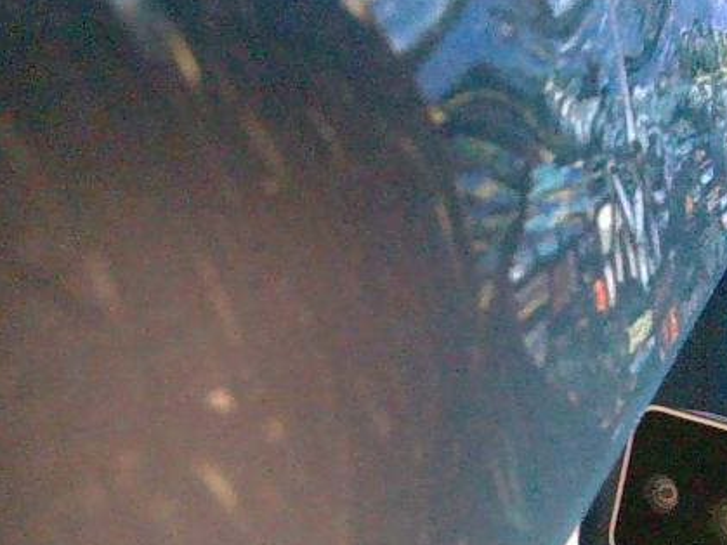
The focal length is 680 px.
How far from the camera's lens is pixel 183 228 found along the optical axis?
0.039 m

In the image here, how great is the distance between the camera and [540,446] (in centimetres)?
6.1

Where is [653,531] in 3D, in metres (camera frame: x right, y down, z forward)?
(0.072, 0.064, 0.164)

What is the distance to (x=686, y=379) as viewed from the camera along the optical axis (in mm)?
617

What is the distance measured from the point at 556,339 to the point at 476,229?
0.015 metres

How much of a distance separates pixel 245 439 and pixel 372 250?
1.6 centimetres

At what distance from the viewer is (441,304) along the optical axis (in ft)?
0.173

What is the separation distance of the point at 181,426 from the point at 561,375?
3.9 centimetres

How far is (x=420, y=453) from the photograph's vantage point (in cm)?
5.1

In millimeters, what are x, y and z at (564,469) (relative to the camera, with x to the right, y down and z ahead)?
(19, 19, 64)

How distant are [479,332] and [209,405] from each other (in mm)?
25

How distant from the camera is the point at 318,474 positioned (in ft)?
0.146

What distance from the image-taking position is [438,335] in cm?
5.3

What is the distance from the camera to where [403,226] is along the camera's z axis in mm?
50

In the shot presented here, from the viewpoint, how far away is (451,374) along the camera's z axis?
5.4 cm

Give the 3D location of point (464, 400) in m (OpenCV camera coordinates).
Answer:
(0.008, 0.010, 0.054)

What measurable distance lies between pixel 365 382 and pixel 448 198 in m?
0.016
